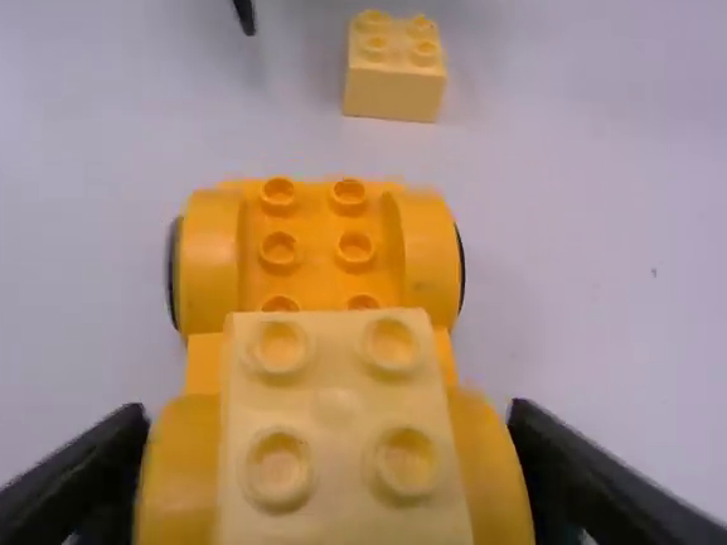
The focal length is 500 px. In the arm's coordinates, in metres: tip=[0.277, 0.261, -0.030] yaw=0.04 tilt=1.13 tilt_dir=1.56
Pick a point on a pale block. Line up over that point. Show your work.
Pale block: pixel (343, 424)
Spot straight below the gripper: (328, 429)
Error right in the image ≈ -0.001 m
Error up in the image ≈ -0.009 m
Image right, in the arm's axes = (cos(yaw), sin(yaw)) = (cos(0.04), sin(0.04)) = (0.999, 0.040)
Image up, in the arm's axes = (-sin(yaw), cos(yaw)) = (-0.040, 0.999)
Move = error right × image right + error up × image up = -0.001 × (0.999, 0.040) + (-0.009) × (-0.040, 0.999) = (-0.001, -0.009) m
New position = tip + move = (0.277, 0.261) + (-0.001, -0.009) = (0.276, 0.252) m
Distance to move = √((-0.001)² + (-0.009)²) = 0.009 m
Lined up already (within 0.02 m)? 0.009 < 0.02, so yes
